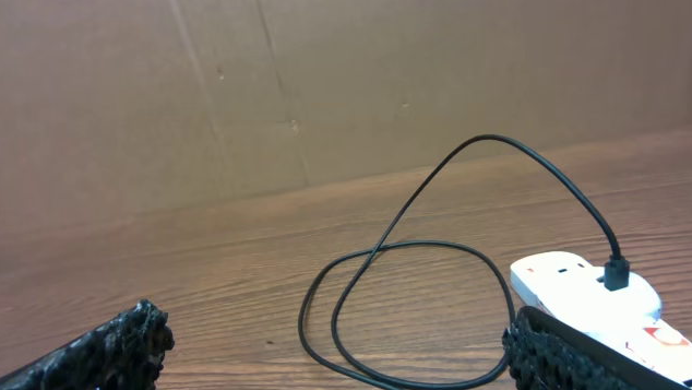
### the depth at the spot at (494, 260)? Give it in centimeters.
37.6 cm

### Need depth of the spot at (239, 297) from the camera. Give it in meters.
0.414 m

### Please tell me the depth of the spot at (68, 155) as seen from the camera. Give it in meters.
0.687 m

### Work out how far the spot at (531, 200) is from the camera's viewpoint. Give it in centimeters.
46.0 cm

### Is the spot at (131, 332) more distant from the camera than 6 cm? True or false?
true

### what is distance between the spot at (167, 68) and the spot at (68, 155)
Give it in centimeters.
29.6 cm

